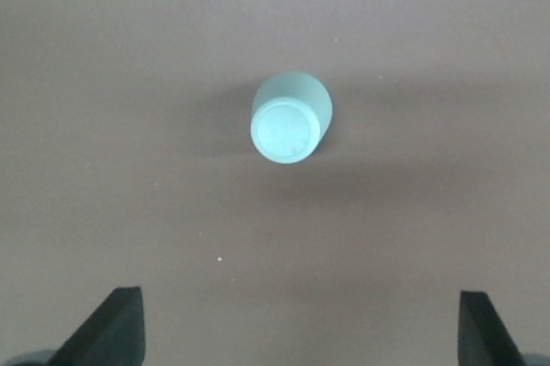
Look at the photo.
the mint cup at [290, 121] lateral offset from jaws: left 3 cm
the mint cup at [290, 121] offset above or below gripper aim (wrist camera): up 2 cm
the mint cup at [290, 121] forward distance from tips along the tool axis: 27 cm
